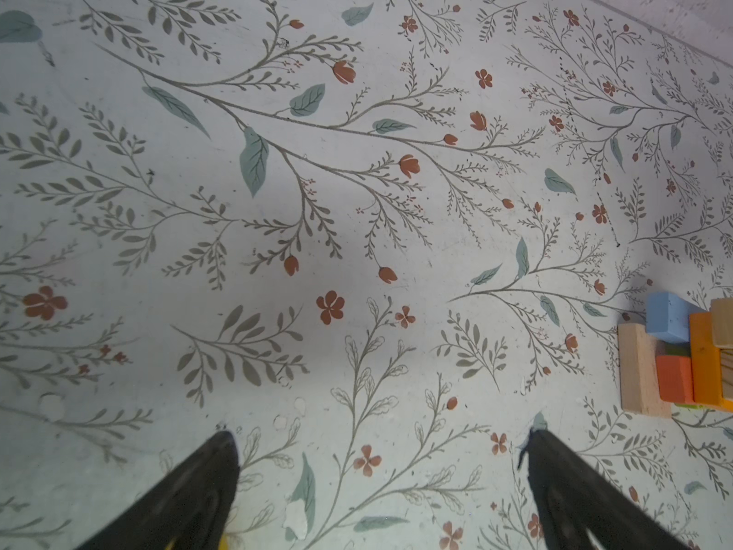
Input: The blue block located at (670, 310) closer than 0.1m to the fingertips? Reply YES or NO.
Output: NO
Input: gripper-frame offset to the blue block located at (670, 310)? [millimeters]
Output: 204mm to the right, 33mm down and 120mm forward
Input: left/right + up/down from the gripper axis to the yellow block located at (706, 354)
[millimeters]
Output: 217mm to the right and 51mm down
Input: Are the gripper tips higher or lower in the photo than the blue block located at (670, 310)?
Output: lower
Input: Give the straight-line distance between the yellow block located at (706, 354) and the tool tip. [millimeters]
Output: 243mm
